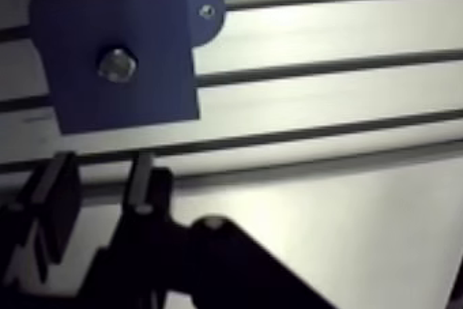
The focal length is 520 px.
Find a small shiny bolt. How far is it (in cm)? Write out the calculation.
Position in the image: (116, 68)
Opposite edges: (102, 57), (134, 73)
Apparent size = √((134 - 102)² + (73 - 57)²) = 36 px
Actual size ≈ 1.7 cm
Depth = focal length · actual size / apparent size = 520 · 1.7 / 36 = 24.6 cm
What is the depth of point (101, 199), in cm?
36.8
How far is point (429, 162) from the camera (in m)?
0.37
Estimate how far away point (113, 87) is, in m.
0.26
